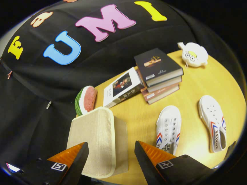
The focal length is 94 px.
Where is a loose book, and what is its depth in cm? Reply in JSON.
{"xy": [122, 90], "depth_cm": 49.7}
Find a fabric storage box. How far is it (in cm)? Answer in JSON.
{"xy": [100, 138], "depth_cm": 26.2}
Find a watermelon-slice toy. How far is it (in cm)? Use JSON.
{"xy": [86, 100], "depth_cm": 62.6}
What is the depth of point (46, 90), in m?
0.92
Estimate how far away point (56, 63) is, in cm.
69.5
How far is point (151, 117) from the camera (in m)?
0.38
